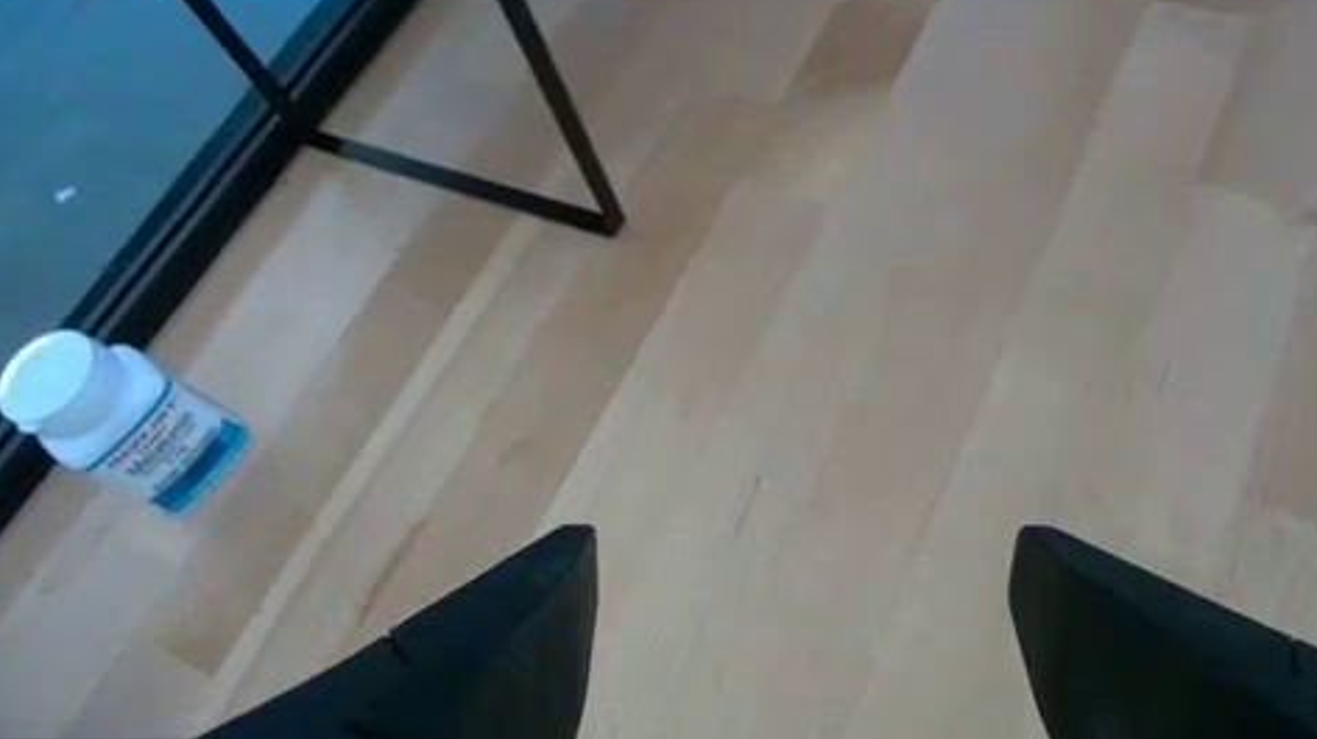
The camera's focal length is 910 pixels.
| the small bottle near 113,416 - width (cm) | 5 |
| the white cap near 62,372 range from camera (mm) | 337 |
